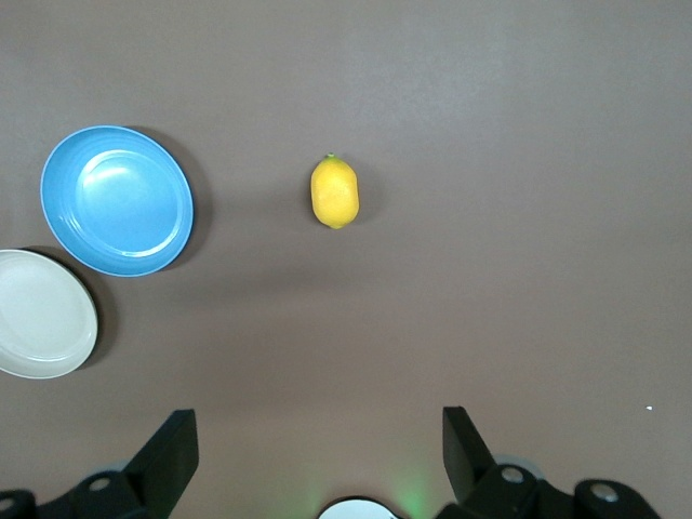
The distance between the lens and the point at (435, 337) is 24.2 inches.
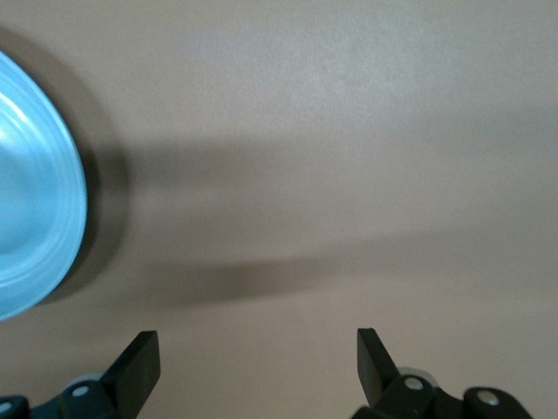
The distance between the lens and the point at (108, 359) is 10.6 inches.
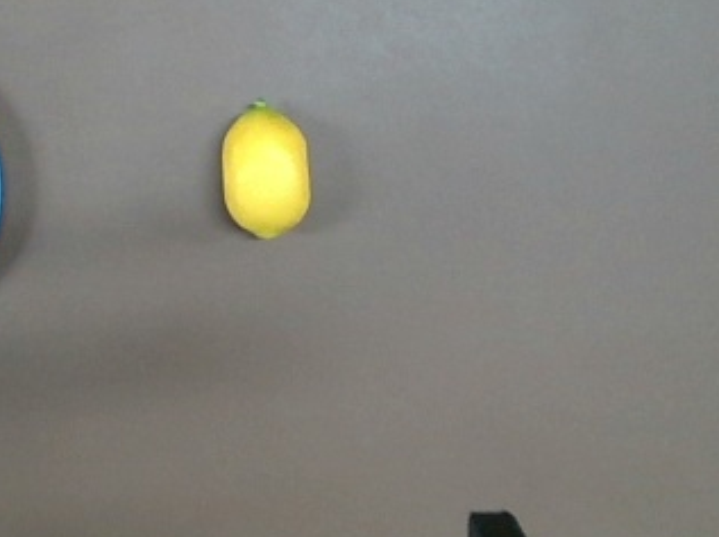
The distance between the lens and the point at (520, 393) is 26.4 inches.
